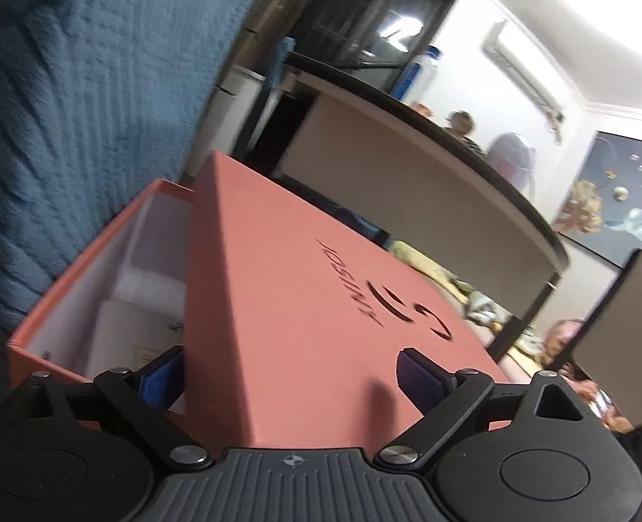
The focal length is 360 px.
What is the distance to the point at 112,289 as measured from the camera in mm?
309

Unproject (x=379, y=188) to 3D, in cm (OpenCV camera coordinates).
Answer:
(10.1, -12.3, 59.8)

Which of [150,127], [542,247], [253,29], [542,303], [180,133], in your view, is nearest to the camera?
[150,127]

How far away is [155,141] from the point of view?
0.277 metres

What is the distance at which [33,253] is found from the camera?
116 millimetres

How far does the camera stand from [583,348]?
62.3cm

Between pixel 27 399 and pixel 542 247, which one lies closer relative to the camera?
pixel 27 399

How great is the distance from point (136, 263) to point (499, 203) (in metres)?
0.550

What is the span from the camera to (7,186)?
0.088 m

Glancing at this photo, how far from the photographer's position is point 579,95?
7.457 feet

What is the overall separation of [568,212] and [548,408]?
294.3 cm

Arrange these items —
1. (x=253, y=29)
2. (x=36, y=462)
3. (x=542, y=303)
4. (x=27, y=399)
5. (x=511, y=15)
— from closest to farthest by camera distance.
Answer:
(x=36, y=462) < (x=27, y=399) < (x=542, y=303) < (x=253, y=29) < (x=511, y=15)

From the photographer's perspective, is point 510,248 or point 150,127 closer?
point 150,127

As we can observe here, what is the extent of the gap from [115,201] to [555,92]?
3194mm

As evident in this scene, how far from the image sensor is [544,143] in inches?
96.80

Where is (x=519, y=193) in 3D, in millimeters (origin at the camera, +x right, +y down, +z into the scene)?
(334, -113, 528)

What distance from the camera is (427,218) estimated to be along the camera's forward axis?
625 mm

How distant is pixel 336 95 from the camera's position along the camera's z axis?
0.519m

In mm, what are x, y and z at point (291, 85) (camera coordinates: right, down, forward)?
(-45, -292, 544)

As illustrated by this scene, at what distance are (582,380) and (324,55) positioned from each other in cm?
238.8

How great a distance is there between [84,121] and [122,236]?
0.515 feet

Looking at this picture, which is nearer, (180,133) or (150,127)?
(150,127)

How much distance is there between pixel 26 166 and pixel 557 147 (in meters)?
3.355
